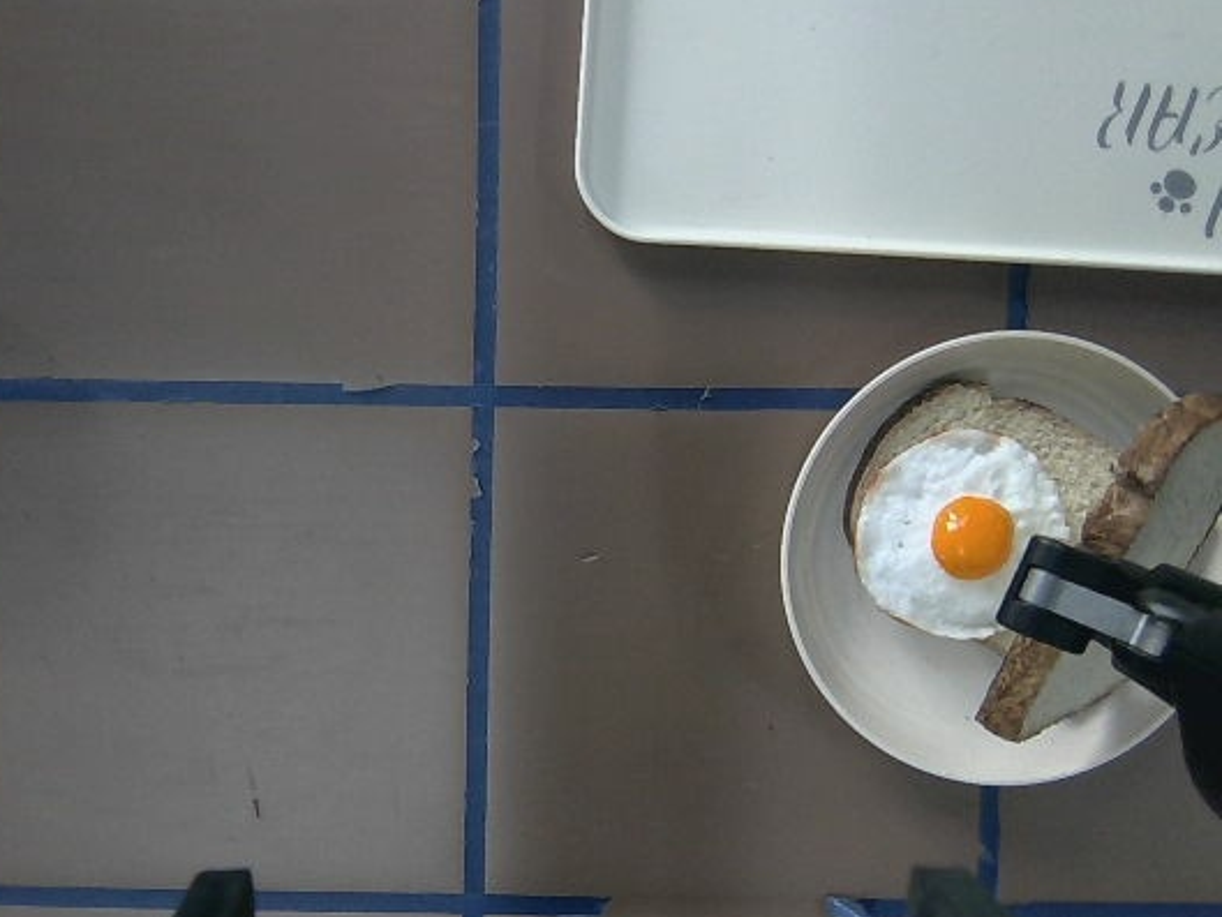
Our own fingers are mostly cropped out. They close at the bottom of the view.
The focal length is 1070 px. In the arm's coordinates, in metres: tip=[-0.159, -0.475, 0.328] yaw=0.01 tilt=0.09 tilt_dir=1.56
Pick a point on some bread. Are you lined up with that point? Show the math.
Bread: pixel (1153, 518)
Going straight down, the gripper lands at: (521, 617)
Offset right in the image ≈ 0.216 m
Offset up in the image ≈ 0.045 m
Image right, in the arm's axes = (cos(yaw), sin(yaw)) = (cos(0.01), sin(0.01)) = (1.000, 0.010)
Image up, in the arm's axes = (-sin(yaw), cos(yaw)) = (-0.010, 1.000)
Move = offset right × image right + offset up × image up = 0.216 × (1.000, 0.010) + 0.045 × (-0.010, 1.000) = (0.216, 0.047) m
Target = tip + move = (-0.159, -0.475) + (0.216, 0.047) = (0.057, -0.428) m
Distance to move = √(0.216² + 0.047²) = 0.221 m
Lined up (within 0.02 m)? 0.221 ≥ 0.02, so no
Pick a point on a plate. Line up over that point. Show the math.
Plate: pixel (906, 687)
Going straight down, the gripper lands at: (521, 617)
Offset right in the image ≈ 0.176 m
Offset up in the image ≈ -0.035 m
Image right, in the arm's axes = (cos(yaw), sin(yaw)) = (cos(0.01), sin(0.01)) = (1.000, 0.010)
Image up, in the arm's axes = (-sin(yaw), cos(yaw)) = (-0.010, 1.000)
Move = offset right × image right + offset up × image up = 0.176 × (1.000, 0.010) + (-0.035) × (-0.010, 1.000) = (0.176, -0.033) m
Target = tip + move = (-0.159, -0.475) + (0.176, -0.033) = (0.017, -0.508) m
Distance to move = √(0.176² + (-0.033)²) = 0.179 m
Lined up before the move (within 0.02 m)? 0.179 ≥ 0.02, so no
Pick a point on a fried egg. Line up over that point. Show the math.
Fried egg: pixel (952, 509)
Going straight down, the gripper lands at: (521, 617)
Offset right in the image ≈ 0.185 m
Offset up in the image ≈ 0.047 m
Image right, in the arm's axes = (cos(yaw), sin(yaw)) = (cos(0.01), sin(0.01)) = (1.000, 0.010)
Image up, in the arm's axes = (-sin(yaw), cos(yaw)) = (-0.010, 1.000)
Move = offset right × image right + offset up × image up = 0.185 × (1.000, 0.010) + 0.047 × (-0.010, 1.000) = (0.185, 0.049) m
Target = tip + move = (-0.159, -0.475) + (0.185, 0.049) = (0.026, -0.426) m
Distance to move = √(0.185² + 0.049²) = 0.191 m
Lined up before the move (within 0.02 m)? 0.191 ≥ 0.02, so no
